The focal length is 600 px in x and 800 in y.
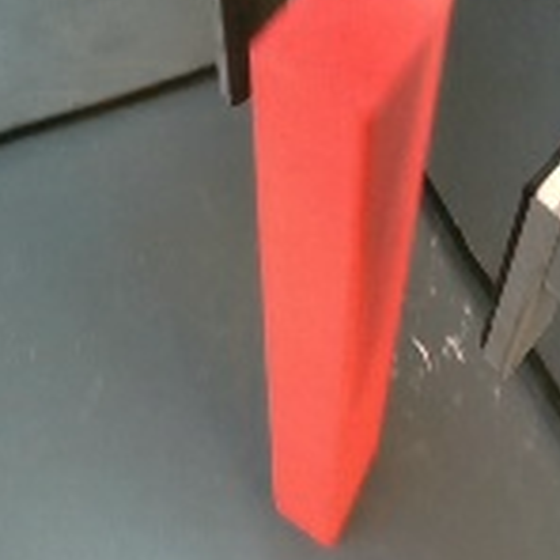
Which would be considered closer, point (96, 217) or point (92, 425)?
point (92, 425)

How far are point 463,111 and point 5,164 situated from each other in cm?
23.7

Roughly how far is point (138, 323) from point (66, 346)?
0.031 meters

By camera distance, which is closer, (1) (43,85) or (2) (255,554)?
(2) (255,554)

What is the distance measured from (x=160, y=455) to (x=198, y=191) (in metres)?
0.113

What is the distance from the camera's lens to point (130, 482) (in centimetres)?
23.3

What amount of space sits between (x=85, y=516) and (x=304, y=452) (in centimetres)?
9.5

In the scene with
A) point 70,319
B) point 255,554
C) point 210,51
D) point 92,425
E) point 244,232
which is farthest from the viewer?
point 210,51

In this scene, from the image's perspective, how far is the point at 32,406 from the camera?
0.250 m

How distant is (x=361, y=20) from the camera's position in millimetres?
116

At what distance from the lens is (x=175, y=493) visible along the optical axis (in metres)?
0.230

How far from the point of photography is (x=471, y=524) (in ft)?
0.721

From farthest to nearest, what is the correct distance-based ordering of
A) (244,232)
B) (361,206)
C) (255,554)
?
1. (244,232)
2. (255,554)
3. (361,206)

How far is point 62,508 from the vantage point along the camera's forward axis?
0.749 ft

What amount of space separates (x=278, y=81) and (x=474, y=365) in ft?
0.582

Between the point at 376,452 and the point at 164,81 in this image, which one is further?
the point at 164,81

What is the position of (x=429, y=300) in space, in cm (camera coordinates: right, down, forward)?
(7.0, 0.7, 27.3)

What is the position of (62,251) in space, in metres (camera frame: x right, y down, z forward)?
(-0.103, -0.010, 0.292)

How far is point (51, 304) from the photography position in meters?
0.276

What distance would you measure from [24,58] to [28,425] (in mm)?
156

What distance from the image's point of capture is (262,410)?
0.247 meters

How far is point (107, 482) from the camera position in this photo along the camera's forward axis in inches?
9.17

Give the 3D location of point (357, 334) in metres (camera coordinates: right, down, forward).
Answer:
(0.019, 0.010, 0.144)
